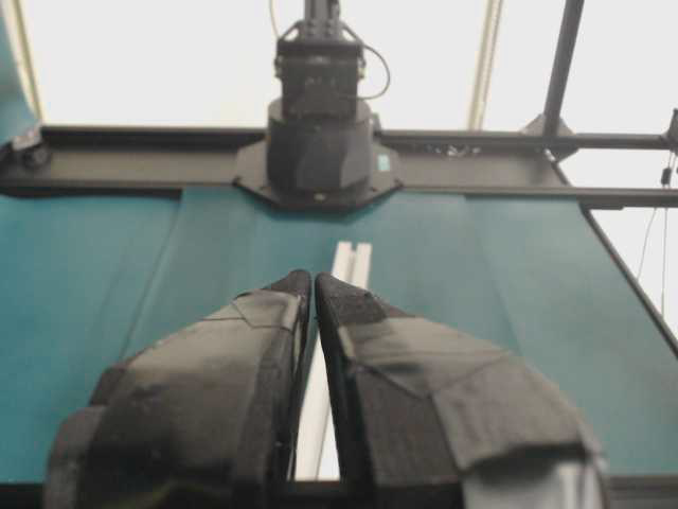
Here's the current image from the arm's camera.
Q: Find the depth of the spot at 486,215. I need it in centimeters.
A: roughly 77.3 centimeters
Q: The rail near 350,259 — depth in centimeters?
A: roughly 64.6 centimeters
Q: Could you estimate how far the spot at 136,130 is from the camera in centimeters?
A: roughly 90.8 centimeters
Q: distance from camera to the spot at 27,421 in centimeters?
A: roughly 47.7 centimeters
